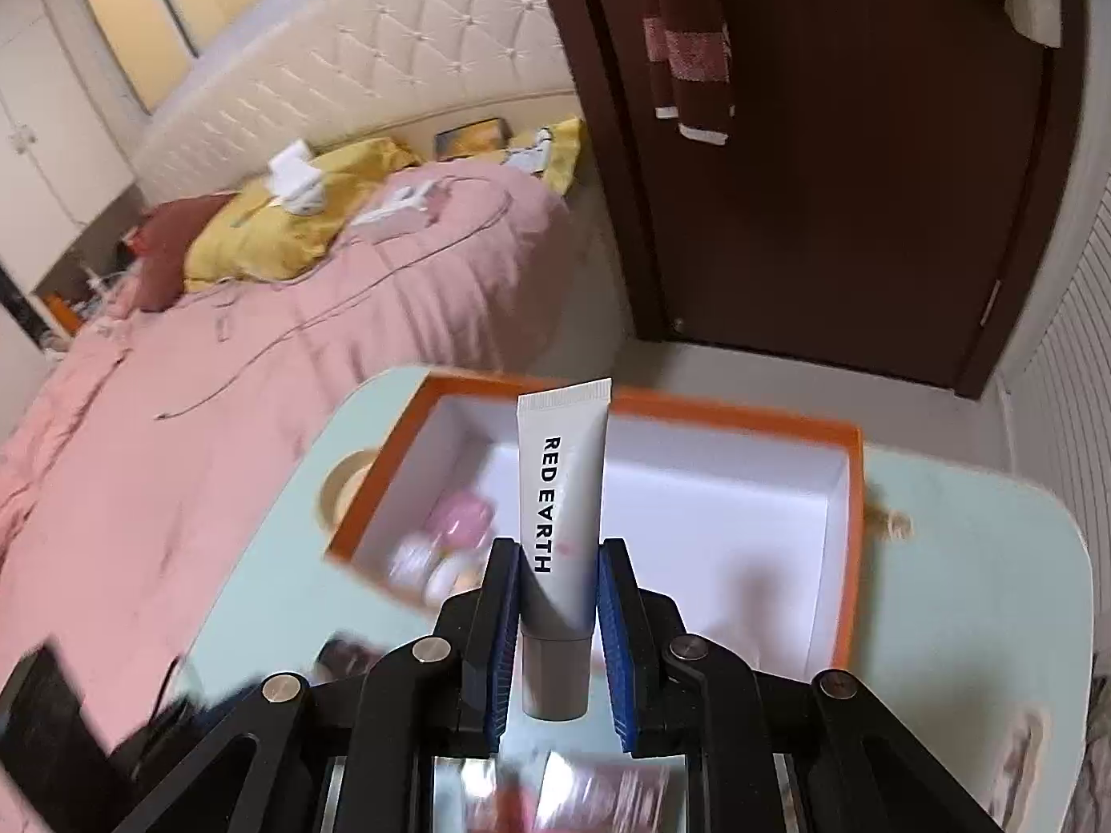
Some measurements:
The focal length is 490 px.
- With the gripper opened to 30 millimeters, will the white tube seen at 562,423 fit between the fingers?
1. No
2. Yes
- 2
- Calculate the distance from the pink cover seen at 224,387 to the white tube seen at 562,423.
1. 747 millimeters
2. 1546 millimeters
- 1
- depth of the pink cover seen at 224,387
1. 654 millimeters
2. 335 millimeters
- 1
